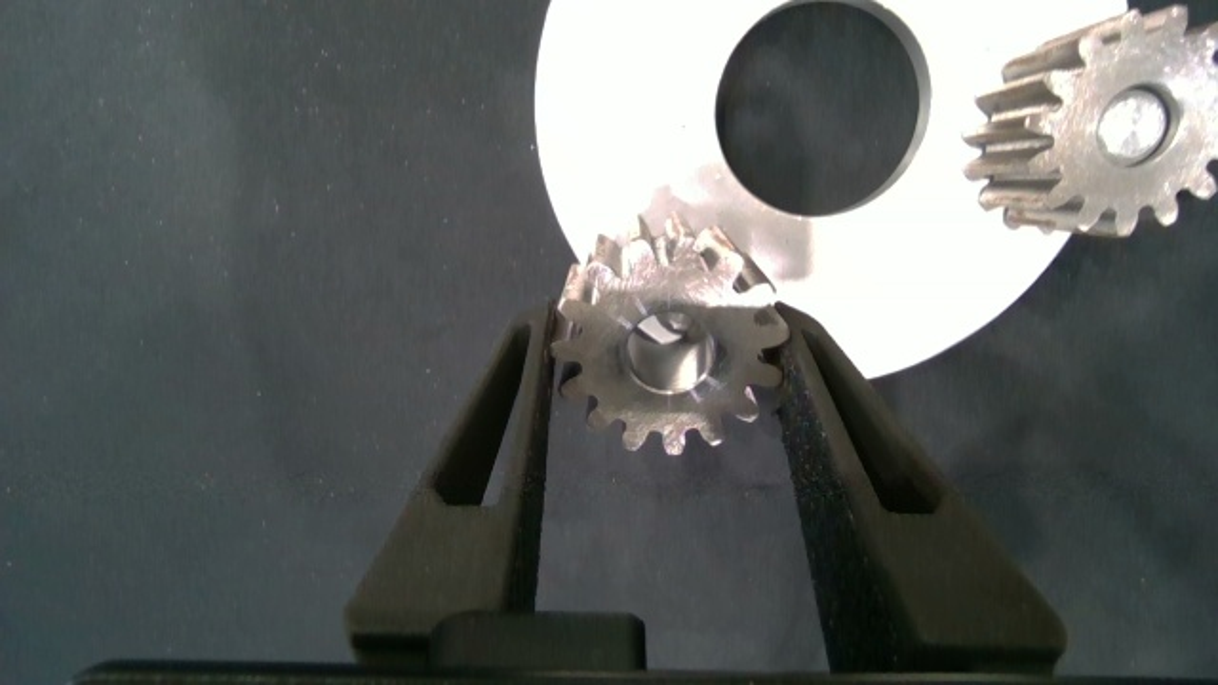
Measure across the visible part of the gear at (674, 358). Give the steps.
True size ≈ 3.7 cm
Edge pixels: (639, 231), (694, 429)
Size in the image = sqrt((694 - 639)^2 + (429 - 231)^2) = 205 px
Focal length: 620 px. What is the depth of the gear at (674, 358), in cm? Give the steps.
Distance from the camera = focal length * true size / size in the image = 620 * 3.7 / 205 = 11.2 cm
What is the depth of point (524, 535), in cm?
7.6
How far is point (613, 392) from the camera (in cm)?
11.3
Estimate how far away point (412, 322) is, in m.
0.173
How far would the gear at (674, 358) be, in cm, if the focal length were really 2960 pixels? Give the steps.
Distance from the camera = focal length * true size / size in the image = 2960 * 3.7 / 205 = 53.4 cm
